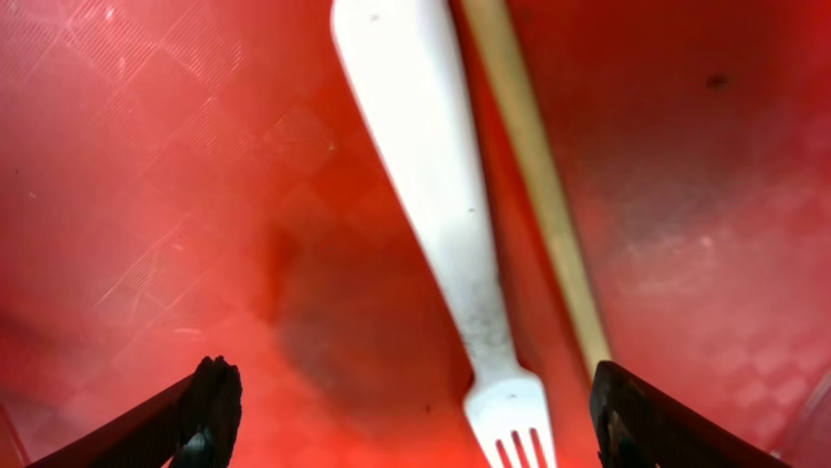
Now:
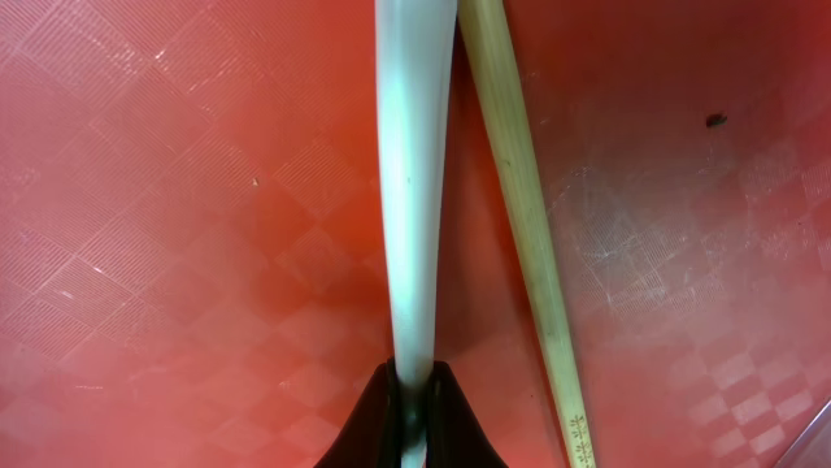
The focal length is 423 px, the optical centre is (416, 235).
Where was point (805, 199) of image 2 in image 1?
[809, 151]
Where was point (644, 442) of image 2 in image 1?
[671, 395]
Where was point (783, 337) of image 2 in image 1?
[800, 288]
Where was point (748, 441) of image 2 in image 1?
[774, 396]
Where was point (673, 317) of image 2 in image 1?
[690, 268]
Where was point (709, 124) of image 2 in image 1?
[710, 84]
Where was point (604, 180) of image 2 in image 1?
[618, 138]
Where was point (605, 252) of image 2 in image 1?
[623, 206]
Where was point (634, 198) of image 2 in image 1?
[647, 154]
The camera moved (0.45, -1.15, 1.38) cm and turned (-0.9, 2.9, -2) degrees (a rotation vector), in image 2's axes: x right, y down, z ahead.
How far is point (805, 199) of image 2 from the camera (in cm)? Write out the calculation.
Match in image 1: (809, 151)
Lens distortion: small
With the camera's turn undone = (809, 151) rotated by (0.9, -2.9, 2) degrees = (775, 161)
Shift in y = 161 - 199 = -38 px
Pixels from centre = 161 - 235 = -74 px
Depth = (focal length × move down - pixels from centre × move ahead) / shift = (423 × (-1.15) - (-74) × 1.38) / (-38) = (-486.45 - (-102.12)) / (-38) = -384.33 / (-38) = 10.1 cm
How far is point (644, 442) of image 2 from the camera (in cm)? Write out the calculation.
Match in image 1: (671, 395)
Lens distortion: small
With the camera's turn undone = (671, 395) rotated by (0.9, -2.9, 2) degrees = (636, 391)
Shift in y = 391 - 442 = -51 px
Pixels from centre = 391 - 235 = 156 px
Depth = (focal length × move down - pixels from centre × move ahead) / shift = (423 × (-1.15) - 156 × 1.38) / (-51) = (-486.45 - 215.28) / (-51) = -701.73 / (-51) = 13.8 cm
